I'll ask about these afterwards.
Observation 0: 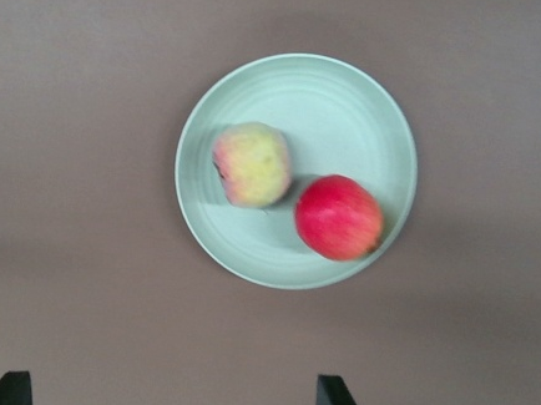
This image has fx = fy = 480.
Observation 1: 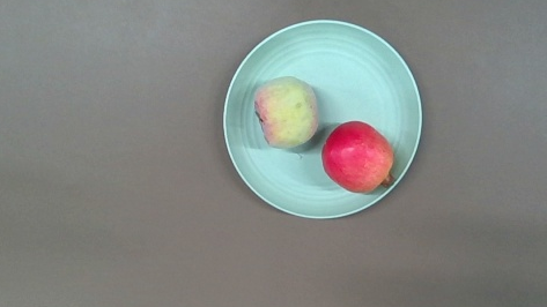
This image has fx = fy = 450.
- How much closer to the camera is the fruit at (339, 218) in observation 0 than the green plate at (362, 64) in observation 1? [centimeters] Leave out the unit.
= 10.5
